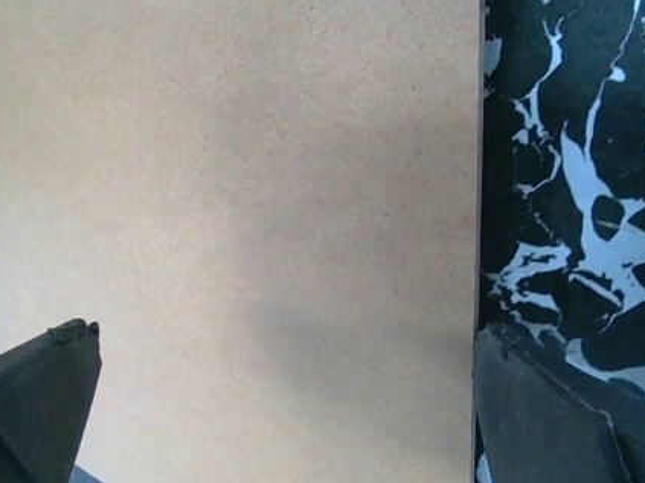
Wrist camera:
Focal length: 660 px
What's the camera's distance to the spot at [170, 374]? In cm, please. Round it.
26 centimeters
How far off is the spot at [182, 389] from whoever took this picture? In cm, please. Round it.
26 centimeters
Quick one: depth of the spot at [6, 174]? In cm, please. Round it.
27 centimeters
